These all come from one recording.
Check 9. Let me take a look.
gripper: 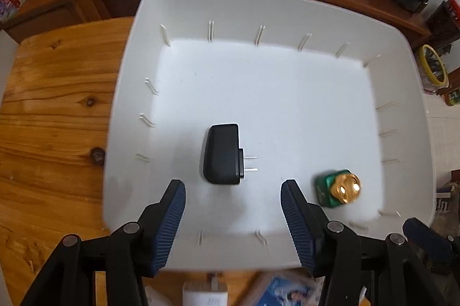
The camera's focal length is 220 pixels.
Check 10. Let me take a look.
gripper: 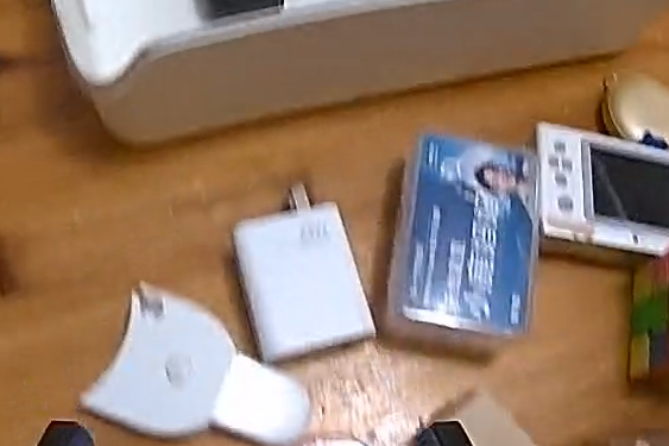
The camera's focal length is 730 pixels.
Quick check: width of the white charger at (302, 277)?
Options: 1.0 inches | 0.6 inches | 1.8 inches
1.8 inches
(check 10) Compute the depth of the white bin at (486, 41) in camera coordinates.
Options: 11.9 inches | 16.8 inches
11.9 inches
